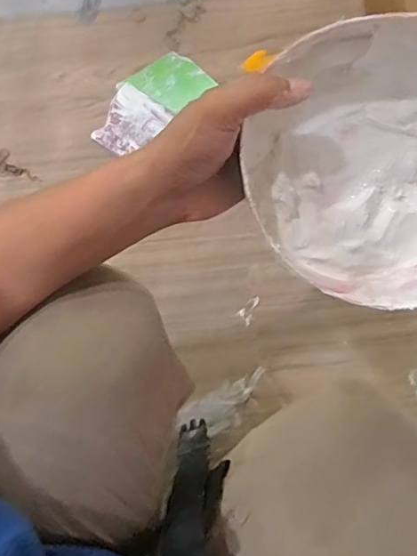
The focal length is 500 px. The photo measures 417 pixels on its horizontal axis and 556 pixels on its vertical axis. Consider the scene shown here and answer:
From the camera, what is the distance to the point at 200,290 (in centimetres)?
73.4

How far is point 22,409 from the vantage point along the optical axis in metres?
0.344

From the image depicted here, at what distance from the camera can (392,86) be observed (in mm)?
354

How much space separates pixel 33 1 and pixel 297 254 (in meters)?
0.673

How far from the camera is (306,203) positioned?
392 mm

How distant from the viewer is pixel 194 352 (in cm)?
72.3

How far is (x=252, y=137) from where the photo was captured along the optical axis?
35.4 cm

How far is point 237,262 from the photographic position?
0.746 m

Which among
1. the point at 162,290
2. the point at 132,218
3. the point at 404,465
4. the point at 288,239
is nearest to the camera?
the point at 132,218

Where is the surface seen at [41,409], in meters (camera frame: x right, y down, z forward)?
(-0.112, 0.086, 0.344)

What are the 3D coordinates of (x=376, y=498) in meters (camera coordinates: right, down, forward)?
(0.135, 0.176, 0.444)

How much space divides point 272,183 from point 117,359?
16.8 cm

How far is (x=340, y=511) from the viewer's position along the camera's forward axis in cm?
44.2

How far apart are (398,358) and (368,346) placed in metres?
0.043

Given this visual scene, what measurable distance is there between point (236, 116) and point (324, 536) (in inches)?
13.48

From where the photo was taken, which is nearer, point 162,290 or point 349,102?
point 349,102

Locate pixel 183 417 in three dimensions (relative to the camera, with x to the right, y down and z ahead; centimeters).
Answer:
(-3.5, 18.5, 71.1)

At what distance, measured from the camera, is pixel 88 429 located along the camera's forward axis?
0.351m

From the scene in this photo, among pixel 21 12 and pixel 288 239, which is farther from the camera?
pixel 21 12

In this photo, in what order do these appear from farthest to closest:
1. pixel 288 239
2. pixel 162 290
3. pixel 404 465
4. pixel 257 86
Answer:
pixel 162 290, pixel 404 465, pixel 288 239, pixel 257 86

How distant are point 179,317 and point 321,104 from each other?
1.397 feet

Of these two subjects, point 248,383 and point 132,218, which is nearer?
point 132,218

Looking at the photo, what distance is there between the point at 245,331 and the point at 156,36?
484 millimetres
